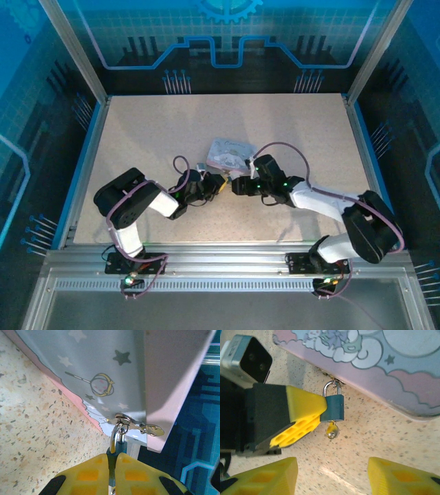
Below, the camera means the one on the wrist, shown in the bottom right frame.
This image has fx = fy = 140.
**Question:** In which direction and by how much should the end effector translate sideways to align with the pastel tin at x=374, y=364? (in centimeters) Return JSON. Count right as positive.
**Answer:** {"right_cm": 2.6}

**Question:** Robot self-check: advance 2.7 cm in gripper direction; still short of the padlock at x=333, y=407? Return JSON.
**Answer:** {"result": true}

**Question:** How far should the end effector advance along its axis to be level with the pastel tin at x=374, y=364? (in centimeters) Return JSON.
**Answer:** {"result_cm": 1.9}

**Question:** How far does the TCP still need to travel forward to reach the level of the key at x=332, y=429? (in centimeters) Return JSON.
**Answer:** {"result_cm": 3.9}

